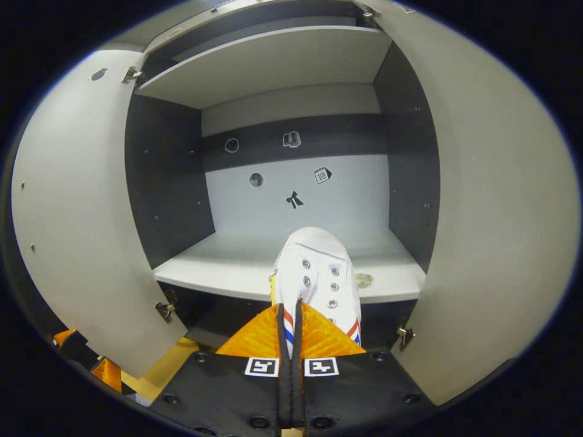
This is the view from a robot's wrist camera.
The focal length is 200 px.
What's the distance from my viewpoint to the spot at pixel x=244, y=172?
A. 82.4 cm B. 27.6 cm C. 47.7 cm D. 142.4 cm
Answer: C
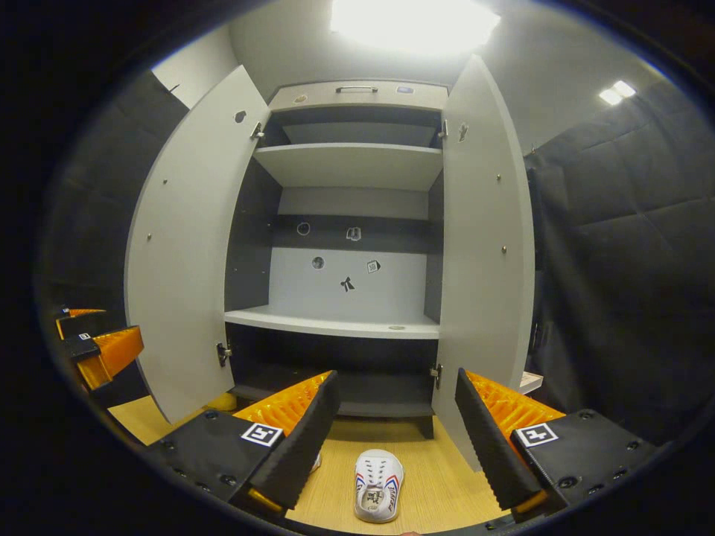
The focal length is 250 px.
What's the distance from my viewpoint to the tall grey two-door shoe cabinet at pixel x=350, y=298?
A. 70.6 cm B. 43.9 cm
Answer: A
